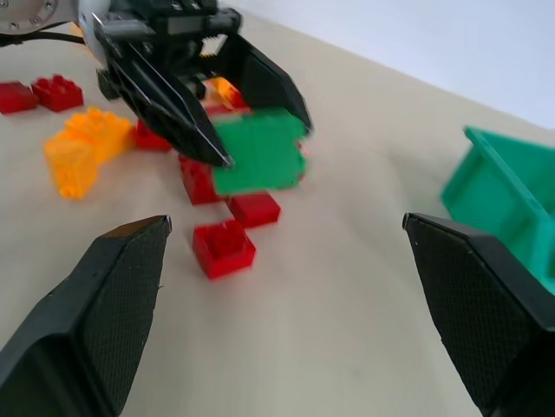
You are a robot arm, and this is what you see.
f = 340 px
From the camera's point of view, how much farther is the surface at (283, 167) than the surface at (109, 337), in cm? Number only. 9.9
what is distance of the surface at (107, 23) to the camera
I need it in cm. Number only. 14.6
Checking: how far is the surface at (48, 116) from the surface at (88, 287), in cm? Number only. 32.2
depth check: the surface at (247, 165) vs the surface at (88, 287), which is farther surface at (247, 165)
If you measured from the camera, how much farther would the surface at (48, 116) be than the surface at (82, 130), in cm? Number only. 5.2
